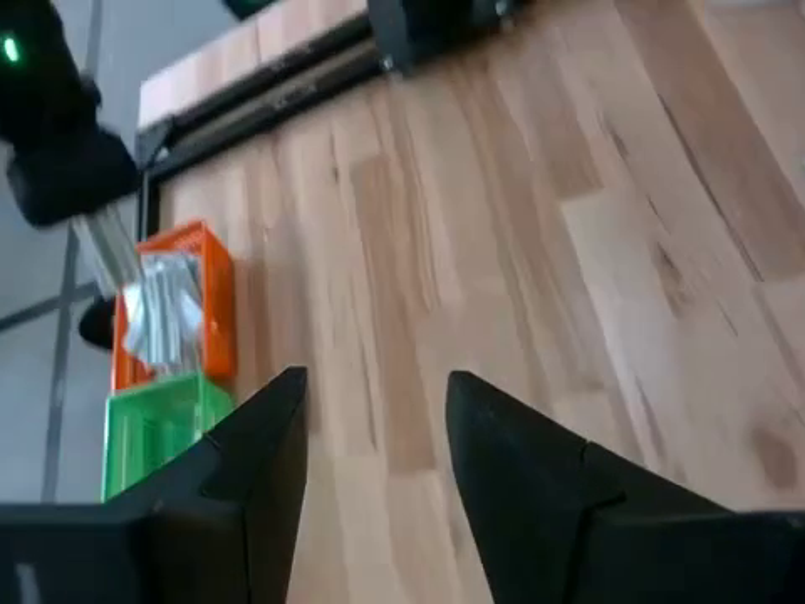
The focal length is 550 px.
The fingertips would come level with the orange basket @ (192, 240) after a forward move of 0.411 metres.
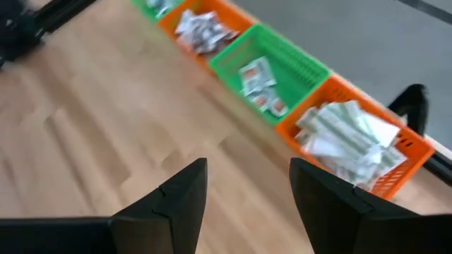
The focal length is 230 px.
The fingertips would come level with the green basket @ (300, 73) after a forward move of 0.275 metres.
